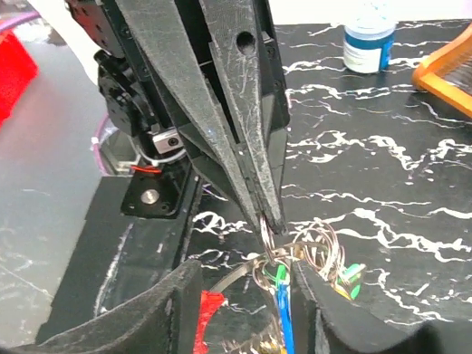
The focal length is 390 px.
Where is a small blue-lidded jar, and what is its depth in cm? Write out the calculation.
Pixel: (369, 31)
Opposite edges: (344, 35), (394, 37)
Apparent span = sqrt((394 - 344)^2 + (37 - 35)^2) = 50 px
Physical span ≈ 6.2 cm
Depth = focal length * physical span / apparent span = 390 * 6.2 / 50 = 48.4 cm
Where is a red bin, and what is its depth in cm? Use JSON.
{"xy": [3, 71], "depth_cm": 56.4}
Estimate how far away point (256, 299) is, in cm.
37.8
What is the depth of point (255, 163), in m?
0.159
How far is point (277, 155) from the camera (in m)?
0.200
